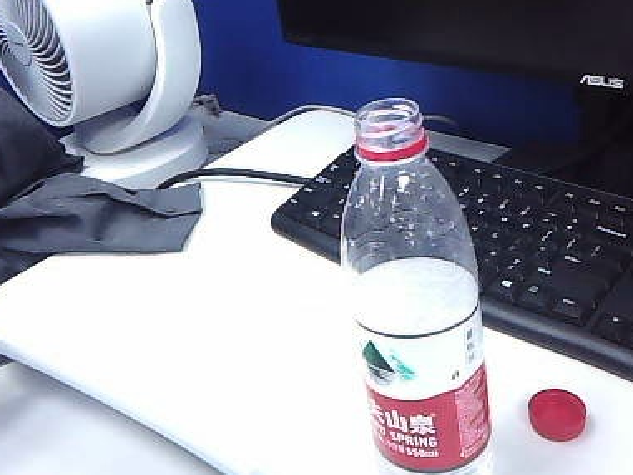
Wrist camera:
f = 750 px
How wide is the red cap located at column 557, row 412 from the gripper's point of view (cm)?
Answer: about 3.2 centimetres
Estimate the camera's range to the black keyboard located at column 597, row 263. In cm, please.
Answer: about 52.8 centimetres
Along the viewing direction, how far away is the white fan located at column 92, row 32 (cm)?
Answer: about 73.3 centimetres
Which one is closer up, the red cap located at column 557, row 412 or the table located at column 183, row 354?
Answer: the red cap
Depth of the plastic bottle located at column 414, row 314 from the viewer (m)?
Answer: about 0.338 metres
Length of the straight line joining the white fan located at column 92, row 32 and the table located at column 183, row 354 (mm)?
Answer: about 352 millimetres
